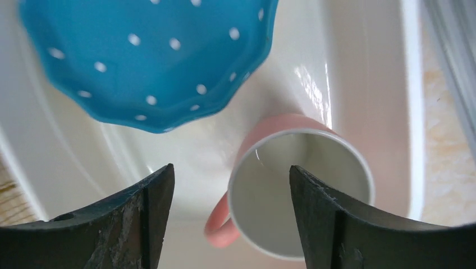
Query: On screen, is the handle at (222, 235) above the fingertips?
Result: No.
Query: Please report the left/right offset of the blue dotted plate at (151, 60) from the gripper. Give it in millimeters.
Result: Left by 65 millimeters.
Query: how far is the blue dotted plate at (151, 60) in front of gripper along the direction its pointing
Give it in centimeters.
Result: 8.9 centimeters.
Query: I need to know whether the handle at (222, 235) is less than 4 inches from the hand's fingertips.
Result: Yes.
